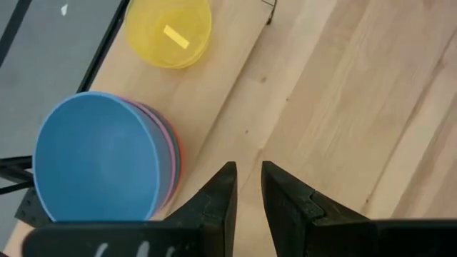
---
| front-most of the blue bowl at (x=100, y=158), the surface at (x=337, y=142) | The blue bowl at (x=100, y=158). |
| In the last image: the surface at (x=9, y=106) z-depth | 1.29 m. |
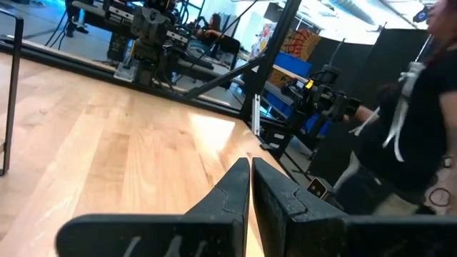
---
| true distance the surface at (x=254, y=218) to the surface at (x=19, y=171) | 0.32 m. |
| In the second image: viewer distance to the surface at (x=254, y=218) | 0.37 m. |
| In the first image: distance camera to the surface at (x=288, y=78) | 0.38 m. |
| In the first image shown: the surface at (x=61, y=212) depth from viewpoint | 0.24 m. |
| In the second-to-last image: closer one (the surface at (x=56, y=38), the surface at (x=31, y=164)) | The surface at (x=31, y=164). |
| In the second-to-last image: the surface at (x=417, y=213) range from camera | 0.37 m. |
